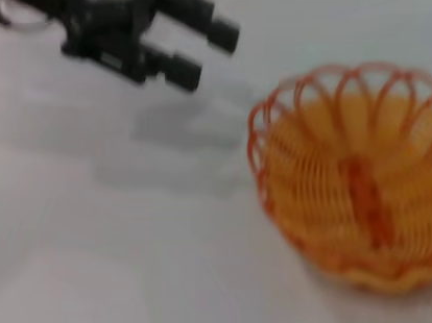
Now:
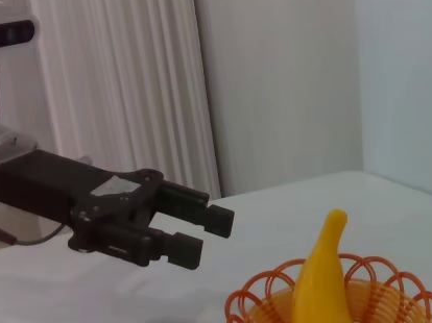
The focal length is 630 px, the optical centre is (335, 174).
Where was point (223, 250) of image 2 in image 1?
[257, 30]
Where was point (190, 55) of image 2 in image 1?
out of view
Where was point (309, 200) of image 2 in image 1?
out of view
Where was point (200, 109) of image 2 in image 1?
out of view
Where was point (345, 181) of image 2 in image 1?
out of view
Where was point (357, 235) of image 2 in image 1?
[403, 25]
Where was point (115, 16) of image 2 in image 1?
out of view
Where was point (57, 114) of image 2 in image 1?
out of view
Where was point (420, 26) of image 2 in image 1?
out of view
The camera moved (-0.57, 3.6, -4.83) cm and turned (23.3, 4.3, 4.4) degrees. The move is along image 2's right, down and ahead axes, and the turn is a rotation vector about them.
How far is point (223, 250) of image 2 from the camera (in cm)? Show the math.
In image 1: (257, 30)
Lens distortion: small
With the camera's turn undone = (257, 30) rotated by (-23.3, -4.3, -4.4) degrees = (208, 298)
Parallax in y = 298 − 250 = 48 px
Pixels from centre = 298 − 174 = 124 px
Depth = (focal length × move down − pixels from centre × move ahead) ÷ parallax = (630 × 3.6 − 124 × (-4.83)) ÷ 48 = (2268 − (-598.92)) ÷ 48 = 2866.92 ÷ 48 = 59.7 cm
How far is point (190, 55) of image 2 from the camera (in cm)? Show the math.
In image 1: out of view, so can't triangulate
Depth by eye ≈ 143.9 cm
